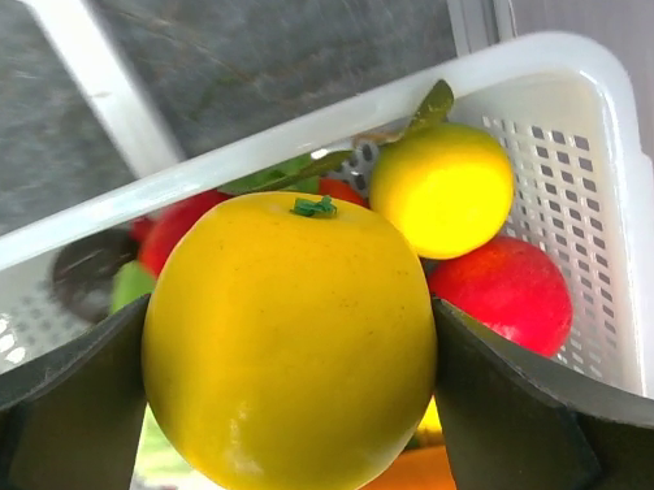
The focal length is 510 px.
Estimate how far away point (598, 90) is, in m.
0.187
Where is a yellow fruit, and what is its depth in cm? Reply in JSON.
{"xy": [273, 385], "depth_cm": 10.3}
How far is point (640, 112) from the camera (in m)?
0.219
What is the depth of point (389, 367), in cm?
10.9
